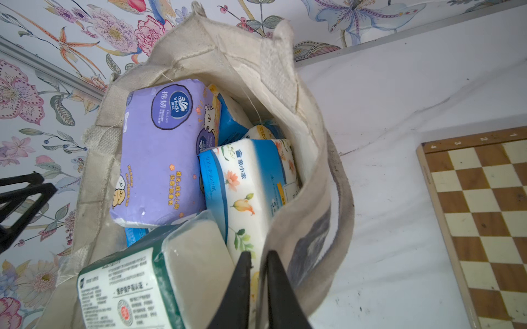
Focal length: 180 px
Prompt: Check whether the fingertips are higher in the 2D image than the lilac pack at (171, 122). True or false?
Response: False.

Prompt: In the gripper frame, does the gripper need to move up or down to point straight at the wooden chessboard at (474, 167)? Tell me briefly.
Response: The gripper should go down.

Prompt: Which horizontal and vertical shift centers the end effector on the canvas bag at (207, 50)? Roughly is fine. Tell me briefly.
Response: The offset is 0.05 m left and 0.09 m up.

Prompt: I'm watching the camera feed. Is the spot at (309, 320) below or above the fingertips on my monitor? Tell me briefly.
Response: In the photo, the spot at (309, 320) is below the fingertips.

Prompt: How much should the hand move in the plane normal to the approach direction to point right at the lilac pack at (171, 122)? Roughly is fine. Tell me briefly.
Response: It's 0.08 m left and 0.04 m up.

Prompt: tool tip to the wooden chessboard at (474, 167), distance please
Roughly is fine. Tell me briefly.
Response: About 0.32 m straight-line.

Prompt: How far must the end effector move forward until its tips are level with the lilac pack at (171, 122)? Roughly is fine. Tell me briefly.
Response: Close to 0.11 m.

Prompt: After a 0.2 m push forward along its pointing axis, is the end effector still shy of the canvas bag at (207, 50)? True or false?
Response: false

